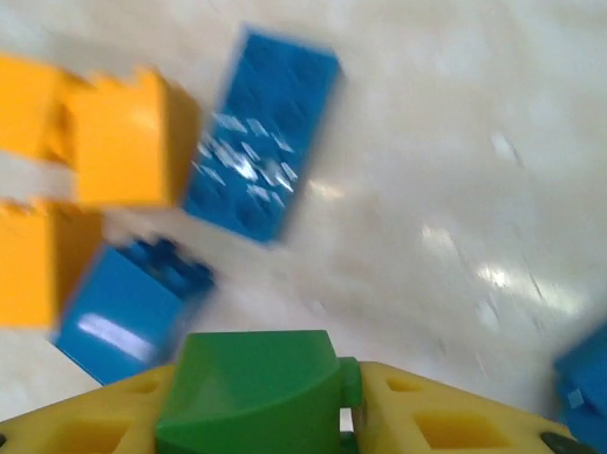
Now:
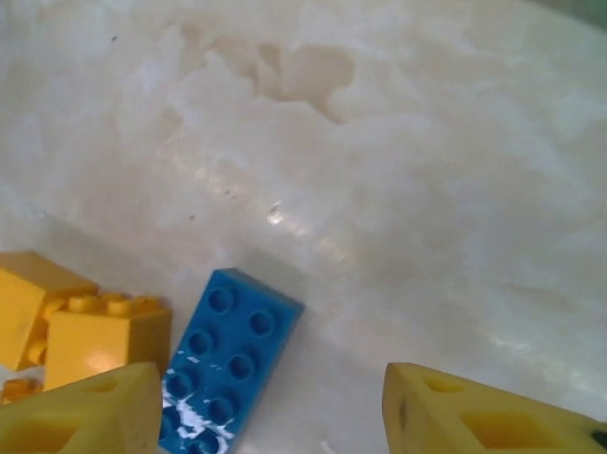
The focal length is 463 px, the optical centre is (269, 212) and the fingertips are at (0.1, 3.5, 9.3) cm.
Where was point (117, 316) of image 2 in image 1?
[144, 80]
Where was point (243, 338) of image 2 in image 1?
[285, 94]
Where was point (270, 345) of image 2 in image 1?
[314, 97]
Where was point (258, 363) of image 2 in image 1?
[305, 113]
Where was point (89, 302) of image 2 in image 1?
[109, 80]
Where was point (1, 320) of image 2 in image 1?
[13, 107]
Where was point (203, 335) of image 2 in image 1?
[243, 94]
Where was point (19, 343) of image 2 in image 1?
[36, 127]
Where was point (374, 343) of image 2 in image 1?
[422, 97]
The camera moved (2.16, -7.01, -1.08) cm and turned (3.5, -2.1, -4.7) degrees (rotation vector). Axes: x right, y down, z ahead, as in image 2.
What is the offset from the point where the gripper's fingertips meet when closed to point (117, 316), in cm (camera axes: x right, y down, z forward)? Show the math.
Match in image 1: (144, 80)
Lens distortion: small
Without the rotation = (144, 80) rotated by (-3.5, 2.1, 4.7) degrees = (174, 102)
Parallax in y = 102 - 316 = -214 px
Pixels from centre = 102 - 212 = -110 px
Depth = (focal length × move down - pixels from centre × move ahead) / parallax = (463 × (-7.01) - (-110) × (-1.08)) / (-214) = (-3245.63 - 118.8) / (-214) = -3364.43 / (-214) = 15.7 cm
Right of the camera = (x - centre x) × depth / focal length = (117 - 269) × 15.7 / 463 = -5.2 cm
Down from the camera = (y - centre y) × depth / focal length = (316 - 212) × 15.7 / 463 = 3.5 cm
From the fingertips = (right, down, depth) - fingertips = (-5.2, 3.5, 15.7) - (0.1, 3.5, 9.3) = (-5.3, 0.0, 6.4) cm
If I closed now, would that point be between the fingertips? no
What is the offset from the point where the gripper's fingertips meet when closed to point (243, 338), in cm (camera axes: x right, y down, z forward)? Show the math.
Match in image 1: (285, 94)
Lens distortion: small
Without the rotation = (285, 94) rotated by (-3.5, 2.1, 4.7) degrees = (310, 126)
Parallax in y = 126 - 338 = -212 px
Pixels from centre = 126 - 212 = -86 px
Depth = (focal length × move down - pixels from centre × move ahead) / parallax = (463 × (-7.01) - (-86) × (-1.08)) / (-212) = (-3245.63 - 92.88) / (-212) = -3338.51 / (-212) = 15.7 cm
Right of the camera = (x - centre x) × depth / focal length = (243 - 269) × 15.7 / 463 = -0.9 cm
Down from the camera = (y - centre y) × depth / focal length = (338 - 212) × 15.7 / 463 = 4.3 cm
From the fingertips = (right, down, depth) - fingertips = (-0.9, 4.3, 15.7) - (0.1, 3.5, 9.3) = (-1.0, 0.8, 6.4) cm
If I closed now, would that point be between the fingertips? no
